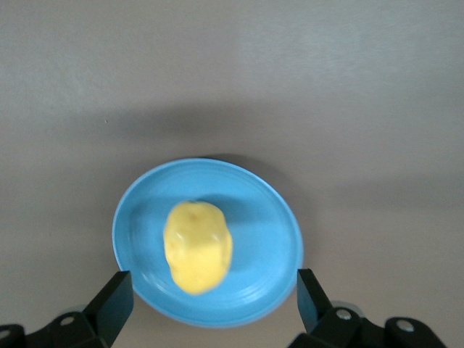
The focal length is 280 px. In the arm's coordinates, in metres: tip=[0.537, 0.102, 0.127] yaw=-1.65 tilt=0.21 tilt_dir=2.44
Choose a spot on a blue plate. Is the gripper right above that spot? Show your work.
Blue plate: pixel (259, 279)
Spot straight below the gripper: (237, 198)
Error right in the image ≈ 0.025 m
Error up in the image ≈ -0.094 m
Image right, in the arm's axes = (cos(yaw), sin(yaw)) = (cos(-1.65), sin(-1.65)) = (-0.079, -0.997)
Image up, in the arm's axes = (-sin(yaw), cos(yaw)) = (0.997, -0.079)
Move = error right * image right + error up * image up = 0.025 * (-0.079, -0.997) + (-0.094) * (0.997, -0.079) = (-0.096, -0.017) m
Goal = tip + move = (0.537, 0.102) + (-0.096, -0.017) = (0.441, 0.085) m
Distance to move = sqrt((-0.096)^2 + (-0.017)^2) = 0.097 m
Lined up (within 0.02 m)? 0.097 >= 0.02, so no
